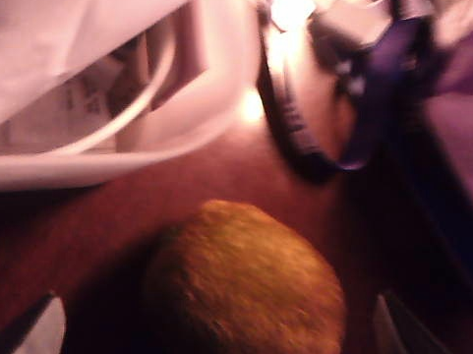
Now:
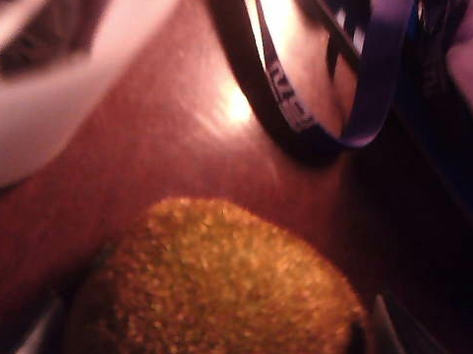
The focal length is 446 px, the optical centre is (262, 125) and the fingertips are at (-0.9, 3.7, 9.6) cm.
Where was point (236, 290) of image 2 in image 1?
[260, 263]
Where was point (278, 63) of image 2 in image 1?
[295, 102]
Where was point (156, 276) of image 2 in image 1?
[210, 250]
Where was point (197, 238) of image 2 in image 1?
[235, 228]
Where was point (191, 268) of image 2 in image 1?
[232, 247]
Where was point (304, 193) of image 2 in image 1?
[306, 202]
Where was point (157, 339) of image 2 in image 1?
[211, 289]
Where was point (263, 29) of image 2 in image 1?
[285, 75]
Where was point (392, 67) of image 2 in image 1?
[384, 110]
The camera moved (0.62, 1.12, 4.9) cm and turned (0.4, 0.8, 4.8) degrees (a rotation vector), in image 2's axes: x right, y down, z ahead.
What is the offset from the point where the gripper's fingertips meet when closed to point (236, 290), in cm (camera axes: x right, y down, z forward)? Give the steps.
In image 1: (260, 263)
Lens distortion: small
Corrected for the turn = (260, 263) rotated by (-0.4, -0.8, -4.8) degrees = (265, 266)
Parallax in x = 265 - 236 = 29 px
Pixels from centre = 265 - 262 = 3 px
Depth = (focal length * move right - pixels from centre * move ahead) / parallax = (446 * 0.62 - 3 * 4.9) / 29 = (276.52 - 14.7) / 29 = 261.82 / 29 = 9.0 cm
Right of the camera = (x - centre x) * depth / focal length = (236 - 262) * 9.0 / 446 = -0.5 cm
Down from the camera = (y - centre y) * depth / focal length = (290 - 125) * 9.0 / 446 = 3.3 cm
From the fingertips = (right, down, depth) - fingertips = (-0.5, 3.3, 9.0) - (-0.9, 3.7, 9.6) = (0.4, -0.4, -0.6) cm
Would closing now pinch that exact spot? yes
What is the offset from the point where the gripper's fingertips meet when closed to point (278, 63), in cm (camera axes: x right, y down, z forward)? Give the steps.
In image 1: (295, 102)
Lens distortion: small
Corrected for the turn = (295, 102) rotated by (-0.4, -0.8, -4.8) degrees = (287, 103)
Parallax in y = 103 - 63 = 40 px
Pixels from centre = 103 - 125 = -22 px
Depth = (focal length * move down - pixels from centre * move ahead) / parallax = (446 * 1.12 - (-22) * 4.9) / 40 = (499.52 - (-107.8)) / 40 = 607.32 / 40 = 15.2 cm
Right of the camera = (x - centre x) * depth / focal length = (278 - 262) * 15.2 / 446 = 0.5 cm
Down from the camera = (y - centre y) * depth / focal length = (63 - 125) * 15.2 / 446 = -2.1 cm
From the fingertips = (right, down, depth) - fingertips = (0.5, -2.1, 15.2) - (-0.9, 3.7, 9.6) = (1.4, -5.8, 5.6) cm
Would closing now pinch that exact spot? no
